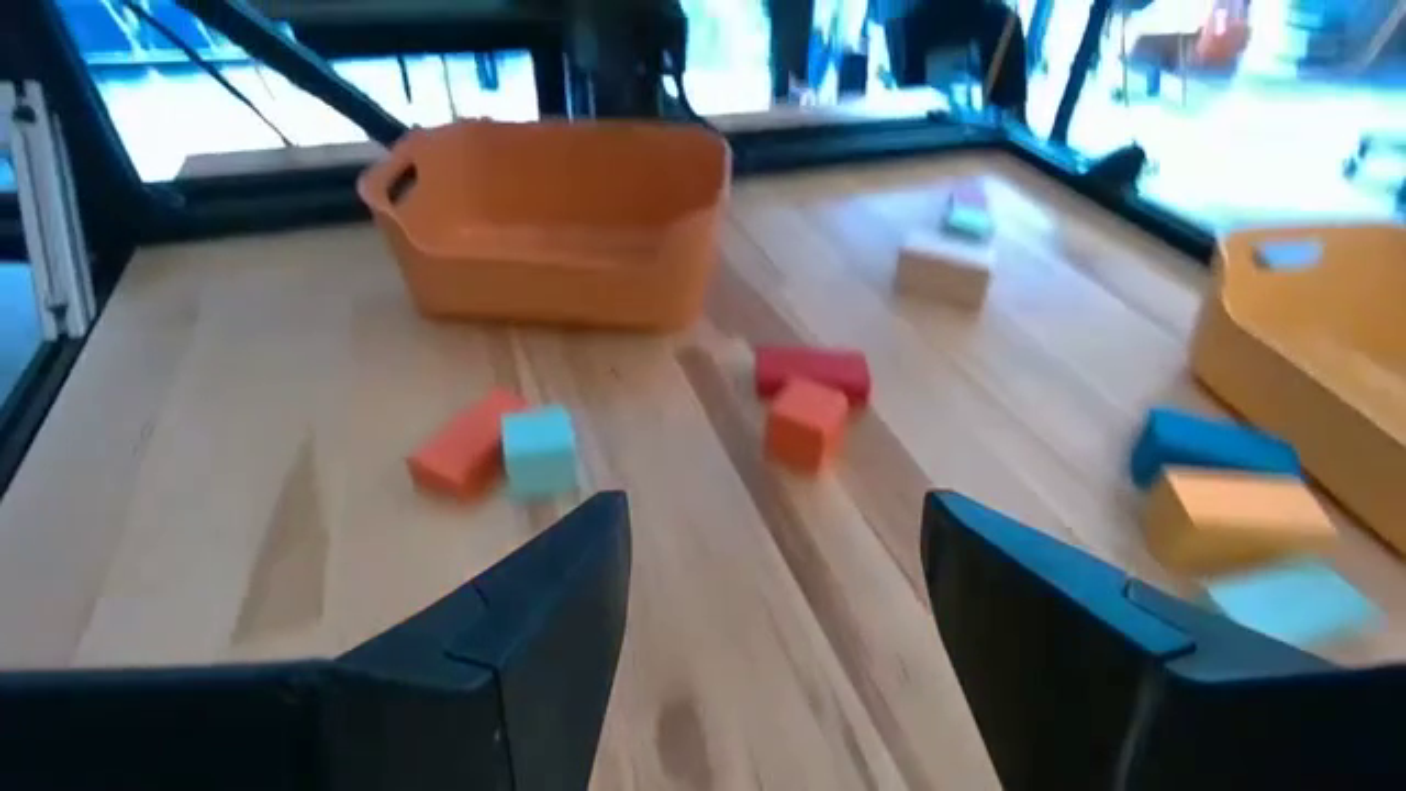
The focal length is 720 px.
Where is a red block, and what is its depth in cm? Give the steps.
Location: (831, 365)
Edge pixels: (757, 371), (869, 379)
Apparent span = √((869 - 757)² + (379 - 371)²) = 112 px
Actual span ≈ 5.9 cm
Depth = focal length × actual span / apparent span = 720 × 5.9 / 112 = 37.9 cm
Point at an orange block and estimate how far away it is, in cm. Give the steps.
Location: (455, 462)
Edge pixels: (450, 420), (498, 475)
Apparent span = √((498 - 450)² + (475 - 420)²) = 73 px
Actual span ≈ 3.4 cm
Depth = focal length × actual span / apparent span = 720 × 3.4 / 73 = 33.5 cm
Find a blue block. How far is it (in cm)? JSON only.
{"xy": [1183, 440], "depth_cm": 33.0}
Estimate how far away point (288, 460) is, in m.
0.337
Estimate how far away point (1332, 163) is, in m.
3.049
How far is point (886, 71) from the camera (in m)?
2.773
